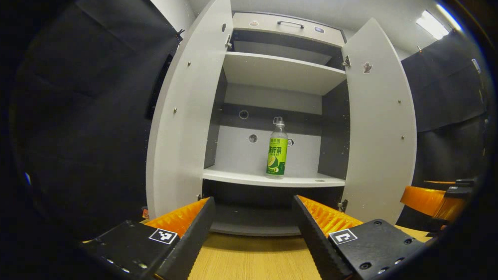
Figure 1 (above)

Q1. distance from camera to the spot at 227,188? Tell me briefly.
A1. I'd estimate 26.9 inches.

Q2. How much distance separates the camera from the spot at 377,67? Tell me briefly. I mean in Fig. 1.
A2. Somewhere near 11.9 inches.

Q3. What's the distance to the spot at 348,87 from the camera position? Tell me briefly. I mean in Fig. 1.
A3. Roughly 18.9 inches from the viewpoint.

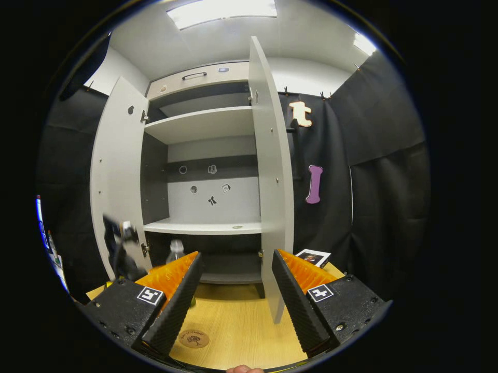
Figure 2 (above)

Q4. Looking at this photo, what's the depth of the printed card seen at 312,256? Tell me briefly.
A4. Approximately 26.3 inches.

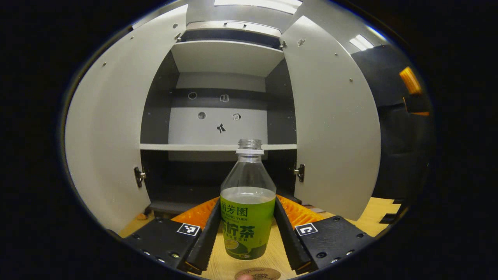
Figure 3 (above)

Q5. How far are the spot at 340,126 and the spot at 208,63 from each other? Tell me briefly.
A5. roughly 23.8 inches

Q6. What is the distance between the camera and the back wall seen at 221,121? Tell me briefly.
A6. Its depth is about 22.3 inches.

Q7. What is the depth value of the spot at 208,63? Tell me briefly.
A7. Its depth is about 18.0 inches.

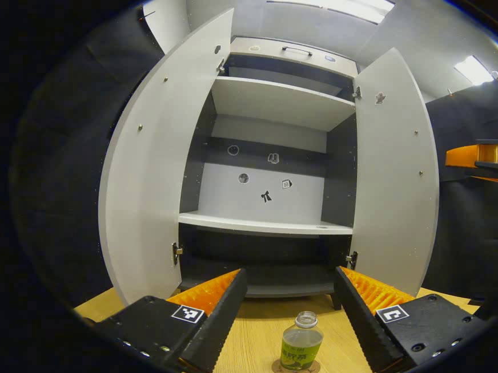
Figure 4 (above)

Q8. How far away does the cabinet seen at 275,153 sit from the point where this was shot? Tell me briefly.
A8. Maybe 27.5 inches.

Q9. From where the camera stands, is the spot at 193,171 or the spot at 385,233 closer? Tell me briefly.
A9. The spot at 385,233 is nearer the lens.

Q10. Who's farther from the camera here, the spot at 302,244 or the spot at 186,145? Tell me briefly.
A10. The spot at 302,244 sits farther back.

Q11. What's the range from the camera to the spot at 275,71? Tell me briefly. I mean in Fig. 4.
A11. I'd say 22.2 inches.

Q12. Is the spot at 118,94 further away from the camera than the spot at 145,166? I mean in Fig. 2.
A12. No.

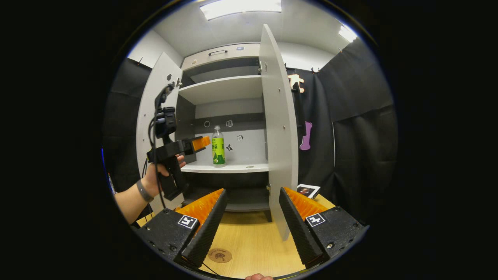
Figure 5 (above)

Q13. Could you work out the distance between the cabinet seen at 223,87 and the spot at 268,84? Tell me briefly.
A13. It comes to 12.1 inches.

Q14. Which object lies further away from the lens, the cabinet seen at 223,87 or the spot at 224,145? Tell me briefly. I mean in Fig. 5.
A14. the spot at 224,145

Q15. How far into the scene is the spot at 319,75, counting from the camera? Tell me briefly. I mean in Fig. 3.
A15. Around 9.8 inches.

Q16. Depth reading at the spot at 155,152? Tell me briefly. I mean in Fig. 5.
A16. I'd say 7.9 inches.

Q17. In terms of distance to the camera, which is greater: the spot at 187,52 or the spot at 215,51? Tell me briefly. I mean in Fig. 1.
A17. Probably the spot at 215,51.

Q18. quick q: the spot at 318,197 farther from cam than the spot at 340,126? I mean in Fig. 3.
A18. Yes.

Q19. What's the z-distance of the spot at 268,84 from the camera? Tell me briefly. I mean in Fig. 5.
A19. The camera is 13.9 inches from the spot at 268,84.

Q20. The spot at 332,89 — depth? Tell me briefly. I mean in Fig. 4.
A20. I'd estimate 23.3 inches.

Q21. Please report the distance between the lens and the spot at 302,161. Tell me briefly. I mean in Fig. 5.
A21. 42.4 inches from the camera.

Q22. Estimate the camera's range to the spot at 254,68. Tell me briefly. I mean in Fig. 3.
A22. The spot at 254,68 sits about 21.0 inches away.

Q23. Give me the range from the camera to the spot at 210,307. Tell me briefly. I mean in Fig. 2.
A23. The spot at 210,307 sits about 17.8 inches away.

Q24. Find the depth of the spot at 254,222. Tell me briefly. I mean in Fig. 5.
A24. About 20.8 inches from the camera.

